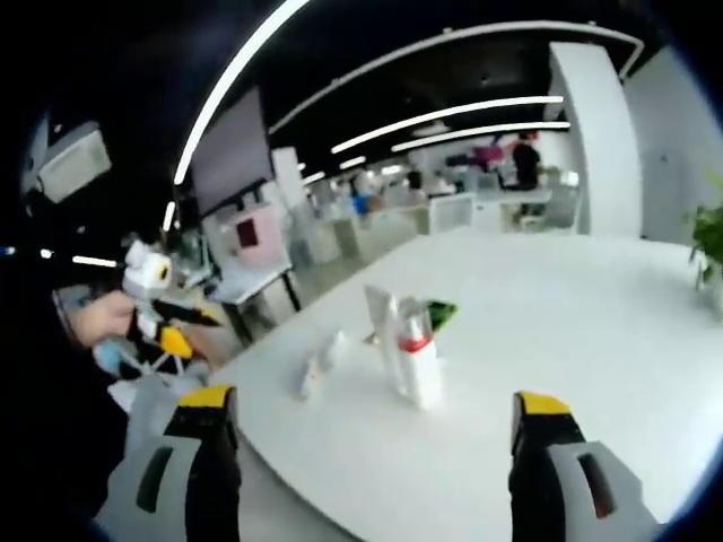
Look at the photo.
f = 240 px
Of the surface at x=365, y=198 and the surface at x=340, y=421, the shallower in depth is the surface at x=340, y=421.
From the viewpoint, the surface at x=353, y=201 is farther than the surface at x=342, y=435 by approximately 2.9 m.
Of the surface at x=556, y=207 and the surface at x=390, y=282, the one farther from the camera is the surface at x=556, y=207.
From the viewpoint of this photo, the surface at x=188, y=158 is 2.3 m away.
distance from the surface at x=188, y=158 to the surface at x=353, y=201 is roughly 2.6 m
